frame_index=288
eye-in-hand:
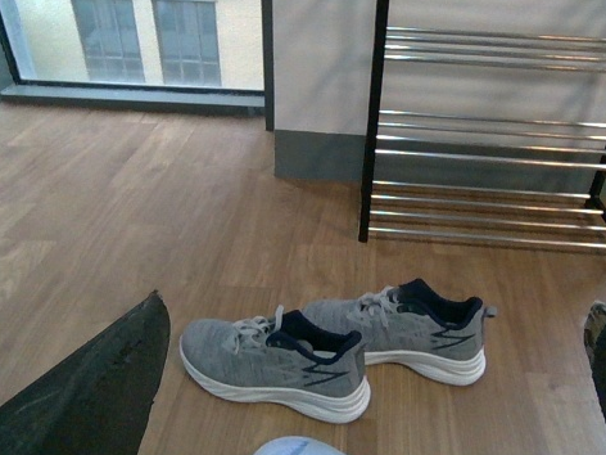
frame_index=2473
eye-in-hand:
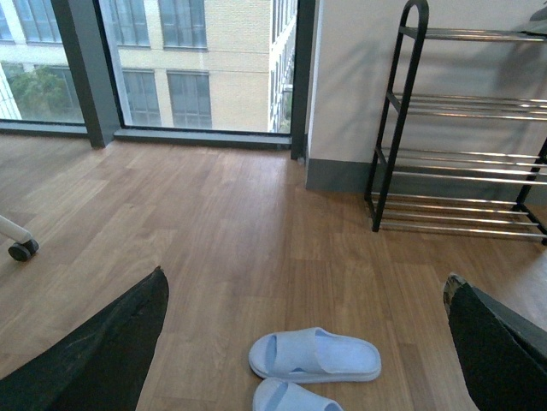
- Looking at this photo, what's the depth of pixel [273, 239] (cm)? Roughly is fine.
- 96 centimetres.
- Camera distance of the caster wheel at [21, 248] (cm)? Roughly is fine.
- 87 centimetres.
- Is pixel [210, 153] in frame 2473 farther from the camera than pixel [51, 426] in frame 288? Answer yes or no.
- Yes.
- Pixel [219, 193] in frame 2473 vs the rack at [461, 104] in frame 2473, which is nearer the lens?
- The rack at [461, 104] in frame 2473.
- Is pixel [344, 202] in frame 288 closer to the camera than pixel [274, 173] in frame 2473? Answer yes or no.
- Yes.
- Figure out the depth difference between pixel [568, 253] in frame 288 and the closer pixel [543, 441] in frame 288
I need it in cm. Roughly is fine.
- 27 centimetres.
